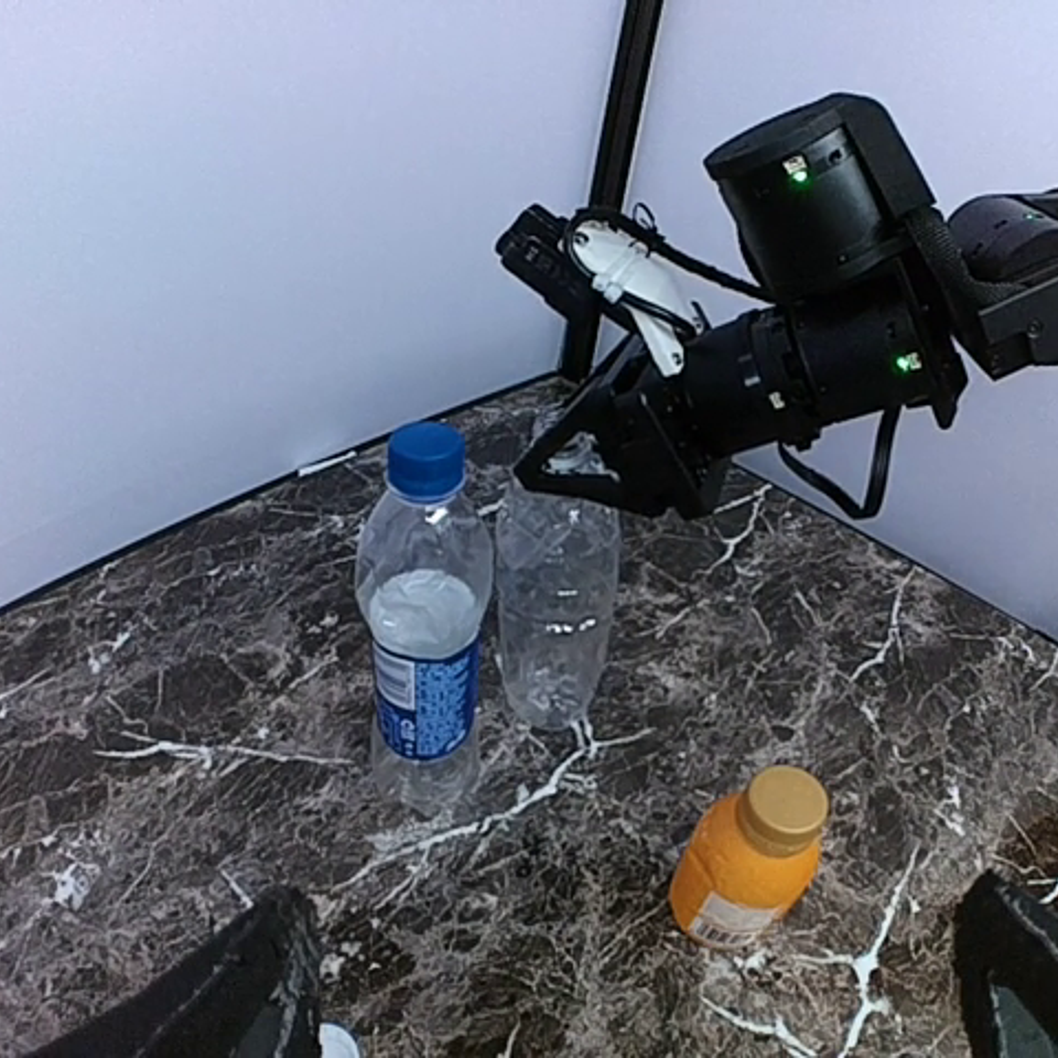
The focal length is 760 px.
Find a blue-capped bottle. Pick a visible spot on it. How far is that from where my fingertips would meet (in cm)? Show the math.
Where the fingertips would meet: pixel (641, 933), depth ≈ 9.2 cm
Blue-capped bottle: pixel (424, 549), depth ≈ 29.9 cm
Ahead = object depth - fingertip depth = 29.9 - 9.2 = 20.7 cm
Right of the fingertips ≈ -8.3 cm
Down from the fingertips ≈ -4.7 cm
Straight-line distance = sqrt(ahead^2 + right^2 + down^2) = sqrt(20.7^2 + (-8.3)^2 + (-4.7)^2) = 22.8 cm
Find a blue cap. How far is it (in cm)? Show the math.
Location: (424, 450)
Opposite edges: (389, 461), (463, 461)
Size in the image = 463 - 389 = 74 px
True size ≈ 2.9 cm
Distance from the camera = focal length * true size / size in the image = 760 * 2.9 / 74 = 29.8 cm
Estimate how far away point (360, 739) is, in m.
0.440
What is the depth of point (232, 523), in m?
0.576
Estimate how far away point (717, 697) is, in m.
0.526
